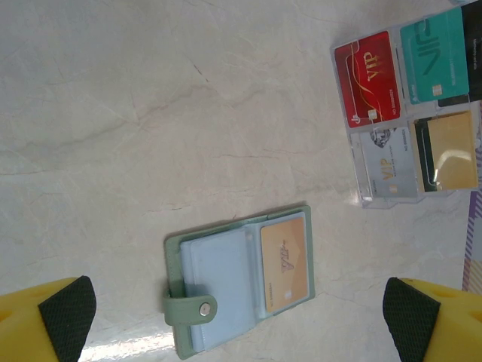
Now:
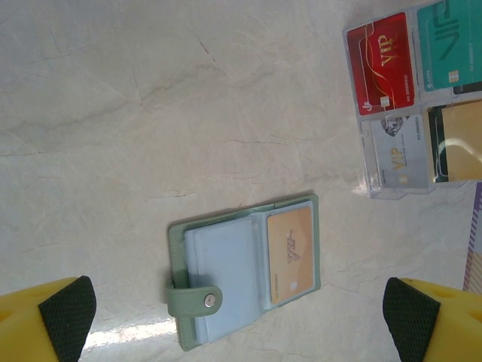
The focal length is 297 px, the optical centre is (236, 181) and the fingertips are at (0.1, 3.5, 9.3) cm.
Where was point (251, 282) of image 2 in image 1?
[245, 291]
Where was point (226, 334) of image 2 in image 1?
[222, 342]
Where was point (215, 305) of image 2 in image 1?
[210, 313]
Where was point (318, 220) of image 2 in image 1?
[311, 230]
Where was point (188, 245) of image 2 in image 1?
[184, 256]
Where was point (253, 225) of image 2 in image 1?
[247, 236]
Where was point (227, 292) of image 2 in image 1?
[221, 301]
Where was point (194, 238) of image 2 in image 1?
[190, 249]
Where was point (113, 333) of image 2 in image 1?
[112, 342]
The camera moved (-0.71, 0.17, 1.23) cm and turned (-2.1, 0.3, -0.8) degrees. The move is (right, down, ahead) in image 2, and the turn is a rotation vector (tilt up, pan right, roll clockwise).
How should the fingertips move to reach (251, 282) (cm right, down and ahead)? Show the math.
Match in image 1: (245, 291)
Lens distortion: small
With the camera's turn undone = (245, 291) rotated by (2.1, -0.3, 0.8) degrees = (242, 279)
Shift in x = 242 - 251 = -9 px, too small to triangulate
Estimated depth ≈ 25.6 cm
Right of the camera = (x - centre x) × depth / focal length = (251 - 236) × 25.6 / 297 = 1.3 cm
Down from the camera = (y - centre y) × depth / focal length = (282 - 181) × 25.6 / 297 = 8.7 cm
Offset = (right, down, depth) - fingertips = (1.3, 8.7, 25.6) - (0.1, 3.5, 9.3) = (1.2, 5.2, 16.3) cm
Between the fingers? no
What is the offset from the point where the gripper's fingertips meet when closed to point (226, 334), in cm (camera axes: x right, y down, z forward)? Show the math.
Match in image 1: (222, 342)
Lens distortion: small
With the camera's turn undone = (222, 342) rotated by (2.1, -0.3, 0.8) degrees = (219, 328)
Shift in x = 219 - 226 = -7 px, too small to triangulate
Estimated depth ≈ 24.5 cm
Right of the camera = (x - centre x) × depth / focal length = (226 - 236) × 24.5 / 297 = -0.8 cm
Down from the camera = (y - centre y) × depth / focal length = (334 - 181) × 24.5 / 297 = 12.6 cm
Offset = (right, down, depth) - fingertips = (-0.8, 12.6, 24.5) - (0.1, 3.5, 9.3) = (-0.9, 9.1, 15.2) cm
Between the fingers? no
